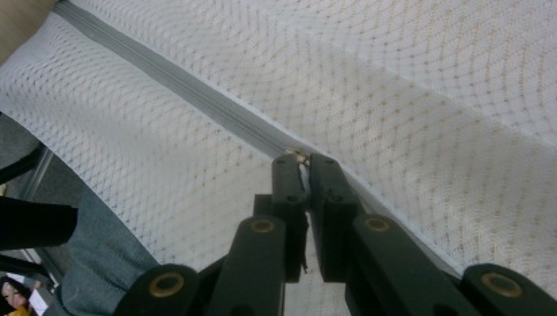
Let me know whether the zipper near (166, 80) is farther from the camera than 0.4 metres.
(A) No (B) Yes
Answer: A
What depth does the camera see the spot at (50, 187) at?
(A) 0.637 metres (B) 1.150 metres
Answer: B
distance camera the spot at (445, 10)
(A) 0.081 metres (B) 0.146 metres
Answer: B
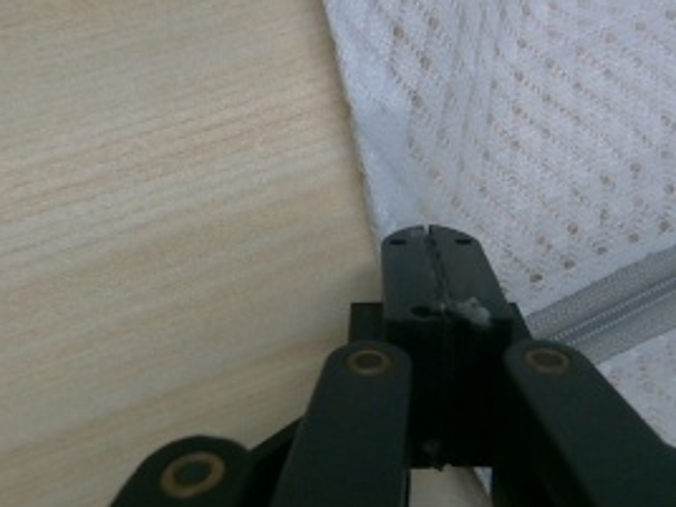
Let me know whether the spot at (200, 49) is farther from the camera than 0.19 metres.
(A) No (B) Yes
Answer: A
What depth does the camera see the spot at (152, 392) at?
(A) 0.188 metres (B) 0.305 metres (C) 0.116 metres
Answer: C
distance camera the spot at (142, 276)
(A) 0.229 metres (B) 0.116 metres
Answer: B
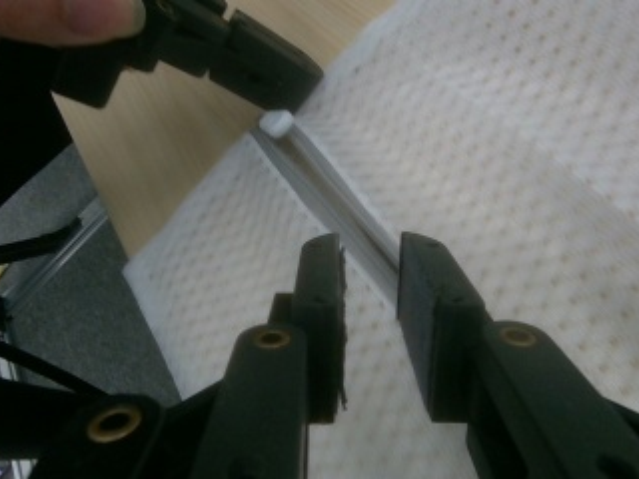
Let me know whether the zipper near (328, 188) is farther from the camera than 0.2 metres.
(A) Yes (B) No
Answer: B
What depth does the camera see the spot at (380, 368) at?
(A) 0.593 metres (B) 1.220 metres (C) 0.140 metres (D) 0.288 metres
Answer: C
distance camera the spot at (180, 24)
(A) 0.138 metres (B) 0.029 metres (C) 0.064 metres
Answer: A
